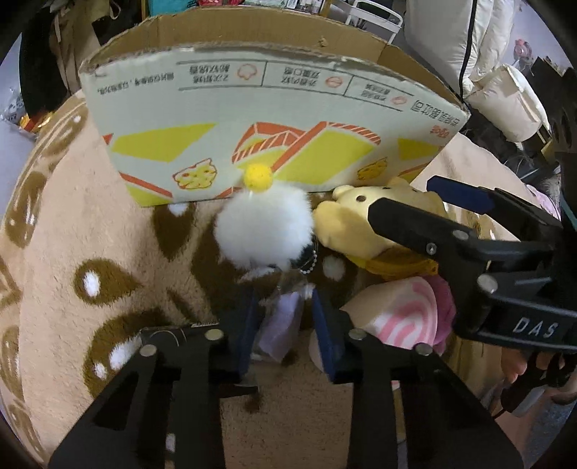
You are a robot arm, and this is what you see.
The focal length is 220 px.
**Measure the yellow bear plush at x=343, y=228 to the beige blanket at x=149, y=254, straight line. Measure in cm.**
12.9

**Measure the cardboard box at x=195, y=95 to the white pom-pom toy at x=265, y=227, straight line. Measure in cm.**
7.2

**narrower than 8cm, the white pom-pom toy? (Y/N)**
Y

